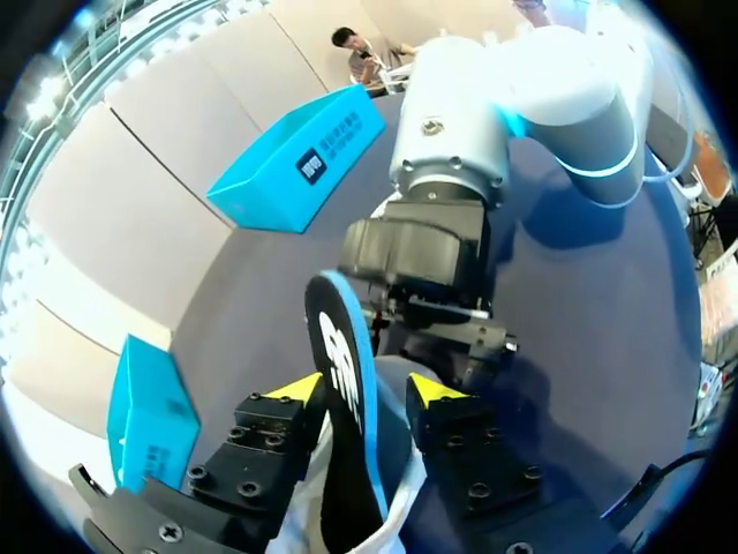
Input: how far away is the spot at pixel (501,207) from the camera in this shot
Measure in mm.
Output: ~267 millimetres
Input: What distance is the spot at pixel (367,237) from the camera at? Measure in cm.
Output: ~10.8 centimetres
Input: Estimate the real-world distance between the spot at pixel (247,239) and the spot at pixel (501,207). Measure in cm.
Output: ~53.1 centimetres
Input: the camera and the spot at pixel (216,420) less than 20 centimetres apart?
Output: no
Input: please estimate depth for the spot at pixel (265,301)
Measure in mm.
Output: ~377 millimetres
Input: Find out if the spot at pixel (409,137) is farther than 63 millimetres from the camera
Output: yes
